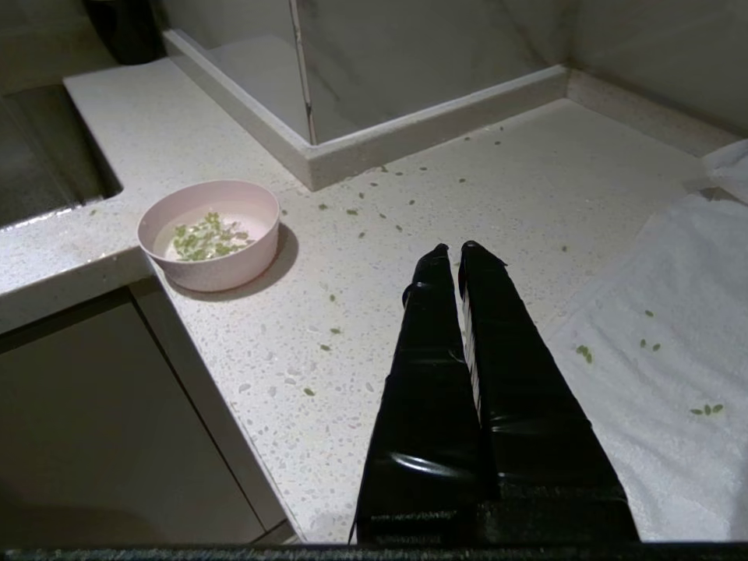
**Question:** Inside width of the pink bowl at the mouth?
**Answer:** Approximately 4 inches

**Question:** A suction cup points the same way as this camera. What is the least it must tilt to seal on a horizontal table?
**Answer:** Approximately 45 degrees

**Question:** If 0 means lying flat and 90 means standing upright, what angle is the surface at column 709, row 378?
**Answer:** Approximately 4 degrees

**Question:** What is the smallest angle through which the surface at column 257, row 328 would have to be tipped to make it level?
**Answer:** Approximately 0 degrees

